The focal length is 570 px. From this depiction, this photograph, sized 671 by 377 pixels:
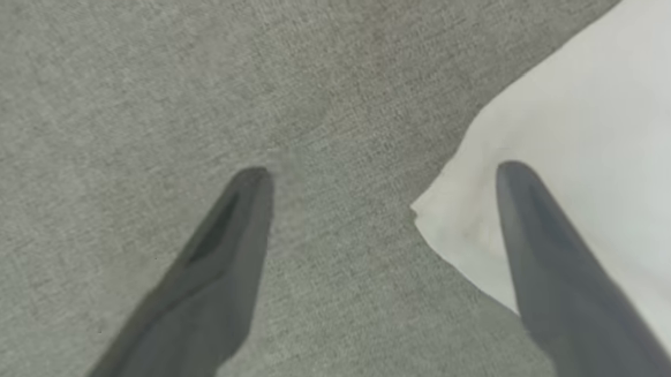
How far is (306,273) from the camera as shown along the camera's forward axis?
0.561ft

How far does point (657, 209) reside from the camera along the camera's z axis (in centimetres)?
14.4

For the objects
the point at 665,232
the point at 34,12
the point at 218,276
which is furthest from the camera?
the point at 34,12

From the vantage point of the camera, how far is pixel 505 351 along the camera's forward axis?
161mm

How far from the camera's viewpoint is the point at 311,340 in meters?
0.174

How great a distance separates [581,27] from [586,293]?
0.317ft

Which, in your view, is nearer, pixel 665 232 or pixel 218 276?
pixel 218 276

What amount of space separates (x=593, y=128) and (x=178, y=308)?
0.116m

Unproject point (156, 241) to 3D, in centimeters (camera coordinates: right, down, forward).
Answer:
(-5.4, 1.6, 18.1)

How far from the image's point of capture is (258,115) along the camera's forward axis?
168mm

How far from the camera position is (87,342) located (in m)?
0.193

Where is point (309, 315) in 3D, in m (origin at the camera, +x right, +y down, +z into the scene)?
(-0.007, 0.037, 0.173)

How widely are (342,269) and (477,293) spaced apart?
3.9 centimetres

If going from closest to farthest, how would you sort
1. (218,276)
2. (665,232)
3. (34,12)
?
(218,276)
(665,232)
(34,12)

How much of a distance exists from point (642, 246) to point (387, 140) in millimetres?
76

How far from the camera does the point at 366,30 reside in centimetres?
15.7

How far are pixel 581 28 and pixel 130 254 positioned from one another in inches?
5.85

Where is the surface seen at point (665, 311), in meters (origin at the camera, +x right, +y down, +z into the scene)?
(0.089, 0.034, 0.145)

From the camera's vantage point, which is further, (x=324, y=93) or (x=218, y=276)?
(x=324, y=93)

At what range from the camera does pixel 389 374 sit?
6.69 inches

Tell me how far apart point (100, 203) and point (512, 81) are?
129mm

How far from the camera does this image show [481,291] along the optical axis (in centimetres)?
15.9
